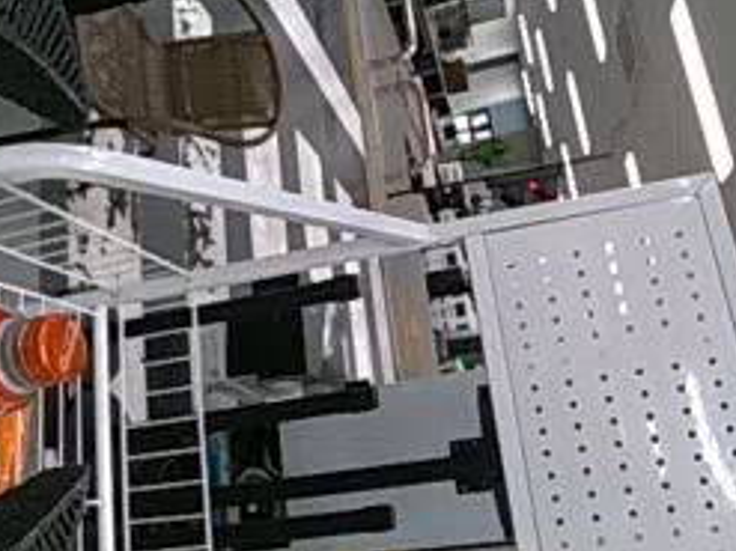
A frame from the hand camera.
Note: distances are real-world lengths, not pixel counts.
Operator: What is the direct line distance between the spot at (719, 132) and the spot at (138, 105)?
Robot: 361 cm.
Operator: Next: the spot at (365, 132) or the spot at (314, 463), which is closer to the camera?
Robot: The spot at (314, 463).
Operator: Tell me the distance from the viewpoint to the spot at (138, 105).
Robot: 180 cm.
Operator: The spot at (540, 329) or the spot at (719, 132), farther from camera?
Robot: The spot at (719, 132).
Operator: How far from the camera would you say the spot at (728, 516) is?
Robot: 43 cm.
